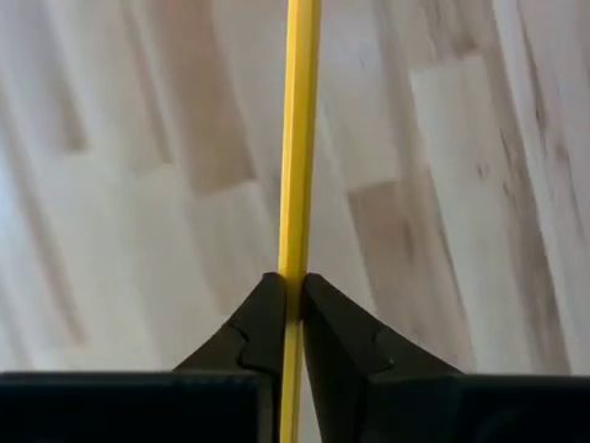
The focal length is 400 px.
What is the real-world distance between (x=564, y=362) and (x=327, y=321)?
198mm

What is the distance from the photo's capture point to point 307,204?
0.327 feet

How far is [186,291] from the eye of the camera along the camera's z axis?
9.01 inches

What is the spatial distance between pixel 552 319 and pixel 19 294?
0.31 meters

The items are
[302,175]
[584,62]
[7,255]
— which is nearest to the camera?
[302,175]

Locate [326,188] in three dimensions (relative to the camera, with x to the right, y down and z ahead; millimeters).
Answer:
(16, -17, 215)

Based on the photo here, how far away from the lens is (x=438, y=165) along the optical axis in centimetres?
20.8

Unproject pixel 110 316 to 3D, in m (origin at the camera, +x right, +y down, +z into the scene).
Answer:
(-0.114, 0.059, 0.236)

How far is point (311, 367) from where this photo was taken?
9.0cm

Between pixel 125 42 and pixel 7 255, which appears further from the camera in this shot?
pixel 7 255

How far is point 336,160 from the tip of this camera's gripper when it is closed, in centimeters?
11.7

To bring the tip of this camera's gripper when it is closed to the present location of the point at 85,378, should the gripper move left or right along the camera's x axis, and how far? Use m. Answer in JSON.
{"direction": "left", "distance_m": 0.020}

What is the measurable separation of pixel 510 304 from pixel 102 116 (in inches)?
9.63

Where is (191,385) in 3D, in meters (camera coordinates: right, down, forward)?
(-0.009, 0.015, 0.034)

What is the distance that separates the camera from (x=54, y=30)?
0.22m

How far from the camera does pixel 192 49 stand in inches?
8.33

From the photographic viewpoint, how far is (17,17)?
218mm

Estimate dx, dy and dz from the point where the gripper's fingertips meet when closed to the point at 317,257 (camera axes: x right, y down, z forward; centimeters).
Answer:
(1.1, 0.0, 11.0)

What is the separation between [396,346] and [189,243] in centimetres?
17.5

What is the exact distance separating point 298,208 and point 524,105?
159mm

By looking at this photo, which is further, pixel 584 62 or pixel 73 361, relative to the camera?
pixel 73 361

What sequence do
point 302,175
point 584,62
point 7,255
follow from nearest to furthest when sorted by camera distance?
point 302,175
point 584,62
point 7,255

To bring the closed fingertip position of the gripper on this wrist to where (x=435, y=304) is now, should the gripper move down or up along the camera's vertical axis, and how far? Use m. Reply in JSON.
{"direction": "down", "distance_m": 0.024}

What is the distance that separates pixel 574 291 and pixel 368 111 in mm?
138

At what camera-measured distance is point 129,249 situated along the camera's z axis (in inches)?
9.01

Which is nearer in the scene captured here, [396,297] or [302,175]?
[302,175]

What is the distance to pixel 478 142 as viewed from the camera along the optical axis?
20.5 cm
